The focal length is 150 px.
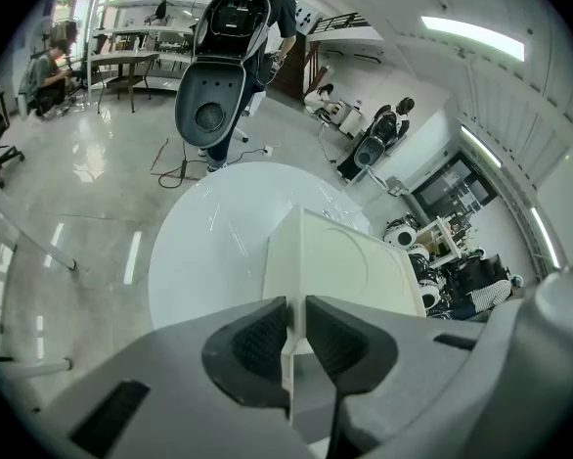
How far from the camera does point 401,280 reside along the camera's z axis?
0.672 feet

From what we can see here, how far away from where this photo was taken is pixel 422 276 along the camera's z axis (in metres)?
1.318

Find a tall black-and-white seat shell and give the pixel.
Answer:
(223, 64)

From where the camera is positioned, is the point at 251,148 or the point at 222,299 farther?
the point at 251,148

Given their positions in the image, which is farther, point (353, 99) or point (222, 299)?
point (353, 99)

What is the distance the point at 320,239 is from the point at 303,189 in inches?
7.92

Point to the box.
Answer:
(341, 269)

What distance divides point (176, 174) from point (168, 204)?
283 mm

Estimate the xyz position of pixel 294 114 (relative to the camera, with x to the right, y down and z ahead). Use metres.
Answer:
(0.158, -2.422, 2.619)

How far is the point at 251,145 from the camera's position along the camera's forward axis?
1556 mm

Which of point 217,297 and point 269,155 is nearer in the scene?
point 217,297

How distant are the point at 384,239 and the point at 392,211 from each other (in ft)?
4.789

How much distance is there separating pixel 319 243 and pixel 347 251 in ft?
0.159

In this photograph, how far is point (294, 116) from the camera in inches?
105.16

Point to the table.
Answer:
(202,241)

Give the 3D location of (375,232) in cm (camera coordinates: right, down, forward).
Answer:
(128.8, 4.8, 193.4)

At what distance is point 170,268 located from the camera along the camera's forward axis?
0.500 ft

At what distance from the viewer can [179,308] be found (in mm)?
138

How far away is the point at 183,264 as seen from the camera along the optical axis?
0.530ft

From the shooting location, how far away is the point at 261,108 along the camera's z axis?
7.786ft
